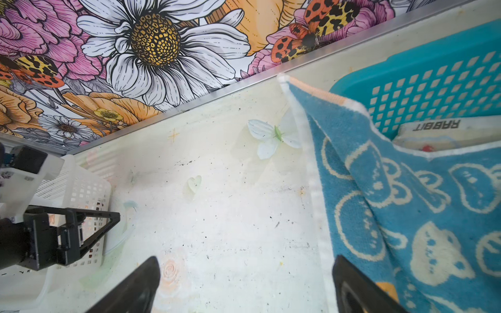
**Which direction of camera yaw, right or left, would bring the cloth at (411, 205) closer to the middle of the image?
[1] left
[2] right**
2

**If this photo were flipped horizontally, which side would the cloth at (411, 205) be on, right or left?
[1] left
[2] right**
1

